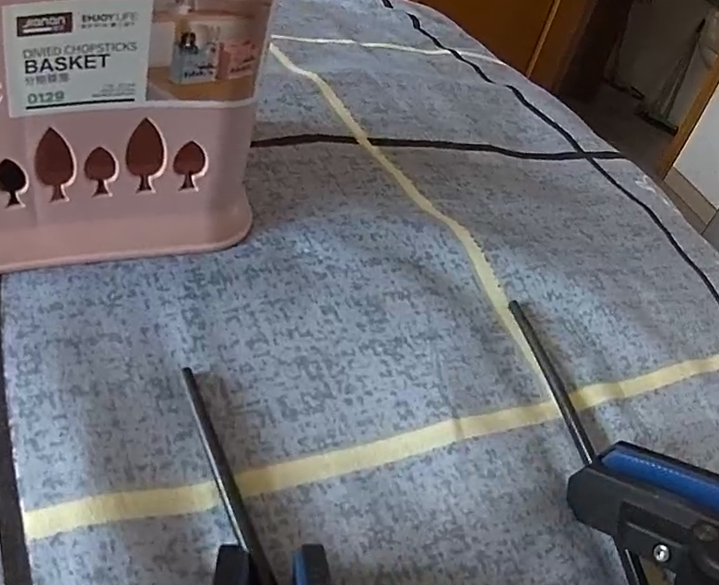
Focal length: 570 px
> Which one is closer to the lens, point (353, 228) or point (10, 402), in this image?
point (10, 402)
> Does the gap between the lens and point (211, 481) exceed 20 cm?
No
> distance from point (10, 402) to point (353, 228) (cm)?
13.3
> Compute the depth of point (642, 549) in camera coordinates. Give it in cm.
12.8
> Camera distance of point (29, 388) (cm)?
13.0
